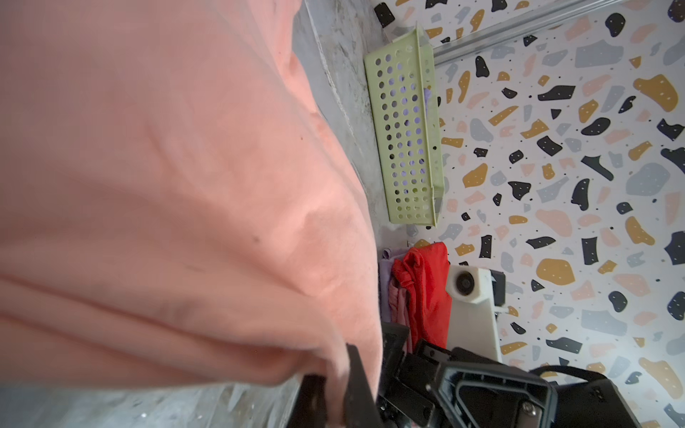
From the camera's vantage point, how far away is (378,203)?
0.406m

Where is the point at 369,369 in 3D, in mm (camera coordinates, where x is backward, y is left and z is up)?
(-121, -16, -68)

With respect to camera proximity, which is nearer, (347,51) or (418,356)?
(418,356)

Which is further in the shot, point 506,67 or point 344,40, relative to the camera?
point 506,67

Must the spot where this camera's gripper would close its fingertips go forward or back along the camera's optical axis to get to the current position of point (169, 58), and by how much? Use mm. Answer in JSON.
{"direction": "back", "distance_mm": 18}

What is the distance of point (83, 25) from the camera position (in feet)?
0.209

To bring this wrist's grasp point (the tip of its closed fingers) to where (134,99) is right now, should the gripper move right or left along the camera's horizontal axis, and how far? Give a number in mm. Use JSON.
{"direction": "left", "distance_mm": 59}

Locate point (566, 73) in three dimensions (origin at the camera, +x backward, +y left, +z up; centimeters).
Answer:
(-49.1, -46.8, 29.0)

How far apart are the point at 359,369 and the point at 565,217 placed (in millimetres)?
640

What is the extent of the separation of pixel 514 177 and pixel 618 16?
1.005 ft

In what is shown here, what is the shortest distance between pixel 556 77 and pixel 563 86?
0.022 metres

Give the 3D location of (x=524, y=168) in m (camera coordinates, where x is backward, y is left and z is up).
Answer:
(-0.532, -0.415, 0.117)

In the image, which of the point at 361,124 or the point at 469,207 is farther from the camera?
the point at 469,207

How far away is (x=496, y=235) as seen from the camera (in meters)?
0.562

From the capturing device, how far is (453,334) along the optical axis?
0.225m

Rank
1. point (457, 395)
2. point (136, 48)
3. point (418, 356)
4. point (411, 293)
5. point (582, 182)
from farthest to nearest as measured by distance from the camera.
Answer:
point (582, 182)
point (411, 293)
point (418, 356)
point (457, 395)
point (136, 48)

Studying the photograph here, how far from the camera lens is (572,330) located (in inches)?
20.03

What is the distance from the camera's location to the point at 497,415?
150mm

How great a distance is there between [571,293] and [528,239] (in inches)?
5.02

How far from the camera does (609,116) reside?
467mm

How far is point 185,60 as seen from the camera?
0.258 feet

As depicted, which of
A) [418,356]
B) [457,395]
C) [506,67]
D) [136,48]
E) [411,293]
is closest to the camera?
[136,48]

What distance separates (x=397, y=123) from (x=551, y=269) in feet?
1.511

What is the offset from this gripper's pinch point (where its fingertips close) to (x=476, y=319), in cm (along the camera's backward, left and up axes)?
(-11.9, -12.4, -2.8)

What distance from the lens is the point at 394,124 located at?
1.257ft

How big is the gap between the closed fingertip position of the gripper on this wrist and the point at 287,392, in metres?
0.135

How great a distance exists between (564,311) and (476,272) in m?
0.488
